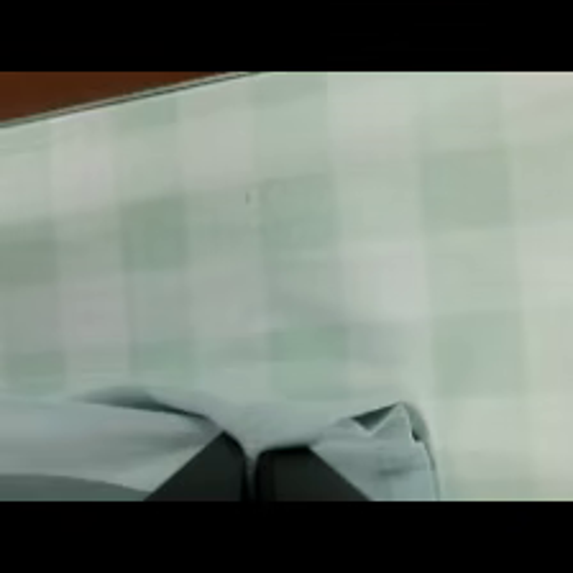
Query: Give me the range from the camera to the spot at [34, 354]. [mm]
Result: 328 mm
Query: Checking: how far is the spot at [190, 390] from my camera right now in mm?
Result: 302 mm
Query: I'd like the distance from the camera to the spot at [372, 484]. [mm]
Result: 264 mm
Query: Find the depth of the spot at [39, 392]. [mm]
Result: 327 mm
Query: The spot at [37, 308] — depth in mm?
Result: 328 mm
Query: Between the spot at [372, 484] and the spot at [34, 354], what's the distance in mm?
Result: 195 mm
